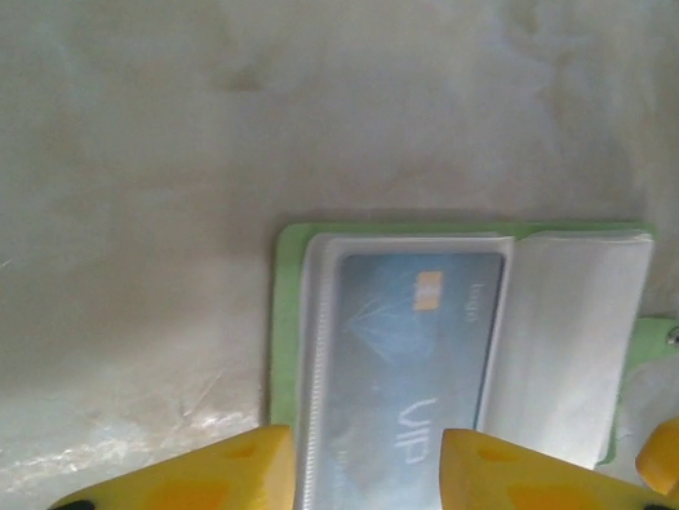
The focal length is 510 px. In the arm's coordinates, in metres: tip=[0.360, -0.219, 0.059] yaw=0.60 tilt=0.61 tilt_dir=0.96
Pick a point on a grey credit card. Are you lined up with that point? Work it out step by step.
Grey credit card: pixel (413, 322)
Going straight down, the gripper lands at: (273, 366)
Error right in the image ≈ 0.039 m
Error up in the image ≈ 0.007 m
Image right, in the arm's axes = (cos(yaw), sin(yaw)) = (cos(0.60), sin(0.60)) = (0.825, 0.565)
Image up, in the arm's axes = (-sin(yaw), cos(yaw)) = (-0.565, 0.825)
Move = error right · image right + error up · image up = 0.039 · (0.825, 0.565) + 0.007 · (-0.565, 0.825) = (0.028, 0.028) m
Goal = tip + move = (0.360, -0.219) + (0.028, 0.028) = (0.388, -0.191) m
Length of the move = √(0.028² + 0.028²) = 0.040 m
Lined up (within 0.02 m)? 0.040 ≥ 0.02, so no
